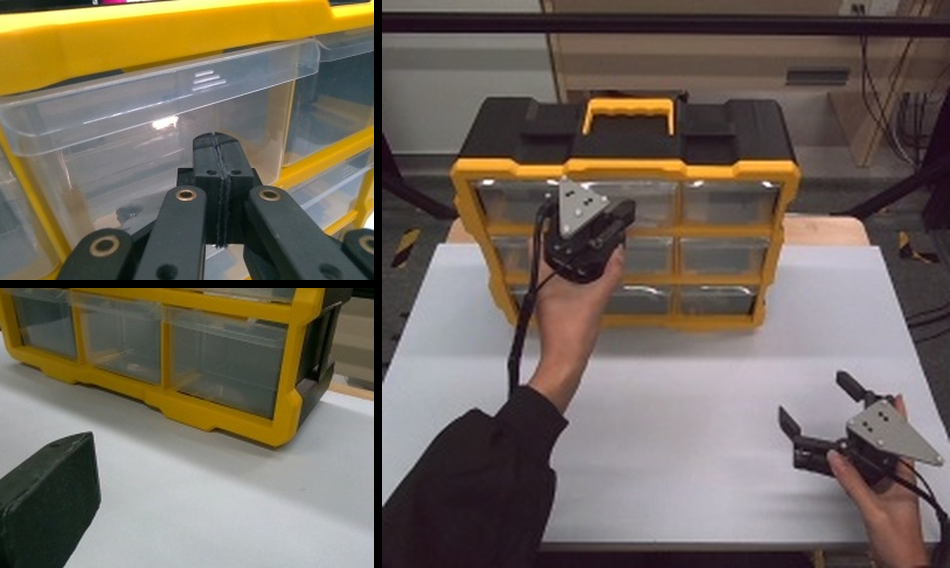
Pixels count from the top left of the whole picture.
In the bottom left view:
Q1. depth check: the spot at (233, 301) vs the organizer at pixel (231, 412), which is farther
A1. The organizer at pixel (231, 412) is further.

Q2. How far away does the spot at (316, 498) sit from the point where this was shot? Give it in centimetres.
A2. Somewhere near 22.4cm.

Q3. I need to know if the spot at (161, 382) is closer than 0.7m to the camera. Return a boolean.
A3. True

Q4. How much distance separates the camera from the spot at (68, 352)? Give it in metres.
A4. Somewhere near 0.402m.

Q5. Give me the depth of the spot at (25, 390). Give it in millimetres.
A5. I'd estimate 386mm.

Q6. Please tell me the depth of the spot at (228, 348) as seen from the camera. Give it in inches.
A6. It's about 10.8in away.

